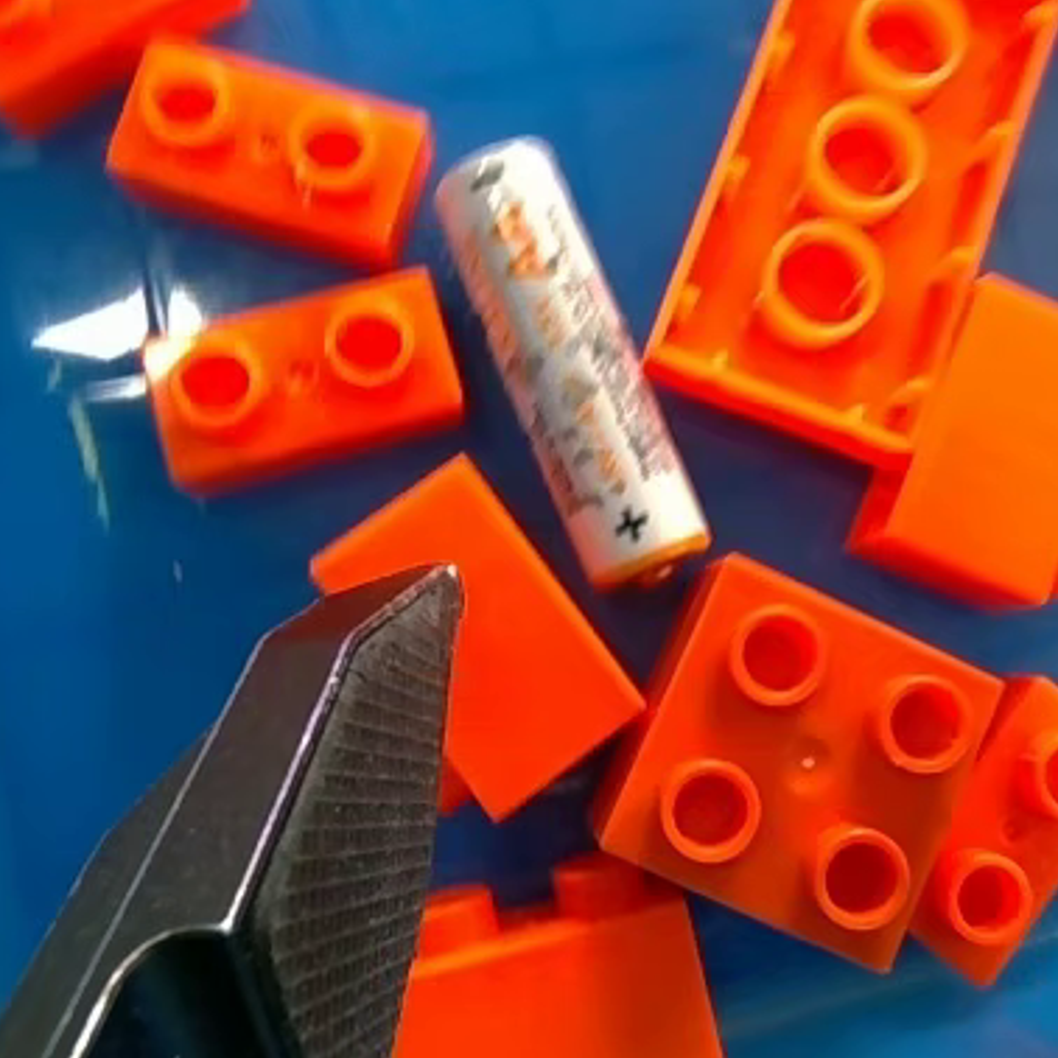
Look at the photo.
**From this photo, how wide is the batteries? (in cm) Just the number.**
1.5

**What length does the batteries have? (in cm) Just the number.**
5.1

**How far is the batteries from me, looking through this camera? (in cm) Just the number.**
12.2

